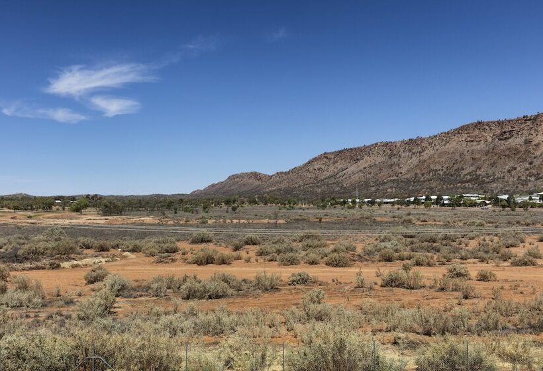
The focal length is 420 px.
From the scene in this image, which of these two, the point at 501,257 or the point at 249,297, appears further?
the point at 501,257

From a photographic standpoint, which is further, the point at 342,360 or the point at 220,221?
the point at 220,221

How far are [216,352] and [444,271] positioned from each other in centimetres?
1560

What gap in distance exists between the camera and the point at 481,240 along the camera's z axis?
108ft

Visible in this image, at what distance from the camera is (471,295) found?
14773 mm

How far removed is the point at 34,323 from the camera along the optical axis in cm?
1144

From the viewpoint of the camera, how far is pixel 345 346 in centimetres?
747

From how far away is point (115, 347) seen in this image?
24.8ft

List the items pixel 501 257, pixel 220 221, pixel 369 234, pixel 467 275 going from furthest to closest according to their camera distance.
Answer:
pixel 220 221, pixel 369 234, pixel 501 257, pixel 467 275

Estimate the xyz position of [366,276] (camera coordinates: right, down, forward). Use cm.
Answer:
(454, 435, 2008)

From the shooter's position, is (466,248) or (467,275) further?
(466,248)

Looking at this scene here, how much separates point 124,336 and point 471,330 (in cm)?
816

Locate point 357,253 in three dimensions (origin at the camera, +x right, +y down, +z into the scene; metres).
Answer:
(5.66, 4.48, 27.75)

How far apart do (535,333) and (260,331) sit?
6734 mm

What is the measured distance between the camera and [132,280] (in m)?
19.7

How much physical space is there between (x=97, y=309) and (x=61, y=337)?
14.3ft

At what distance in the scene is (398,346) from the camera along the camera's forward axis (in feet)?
31.0

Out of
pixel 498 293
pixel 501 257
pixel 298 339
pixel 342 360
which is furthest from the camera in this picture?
pixel 501 257

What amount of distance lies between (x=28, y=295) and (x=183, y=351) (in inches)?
366

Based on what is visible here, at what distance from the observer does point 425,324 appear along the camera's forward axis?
10.7 m

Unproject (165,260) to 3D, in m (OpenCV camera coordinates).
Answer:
(-6.87, 4.86, 27.19)

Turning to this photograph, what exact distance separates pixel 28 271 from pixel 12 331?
15.8 meters

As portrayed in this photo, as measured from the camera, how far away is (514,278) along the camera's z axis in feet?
60.7
